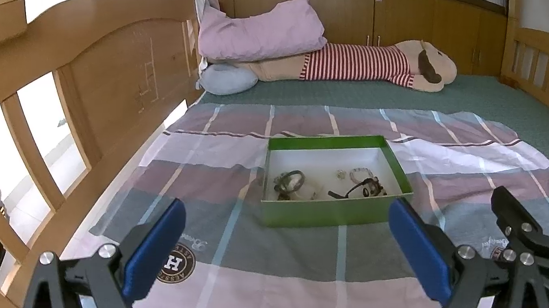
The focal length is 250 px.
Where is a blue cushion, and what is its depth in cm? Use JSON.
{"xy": [227, 78], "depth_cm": 98.2}
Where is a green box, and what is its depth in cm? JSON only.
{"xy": [337, 216], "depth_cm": 41.7}
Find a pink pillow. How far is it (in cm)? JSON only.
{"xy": [262, 33], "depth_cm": 98.1}
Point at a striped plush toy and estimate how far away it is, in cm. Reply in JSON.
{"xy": [367, 65], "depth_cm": 109.8}
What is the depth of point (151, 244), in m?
0.08
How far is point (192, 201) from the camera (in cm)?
48.8
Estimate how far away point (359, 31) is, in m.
1.25
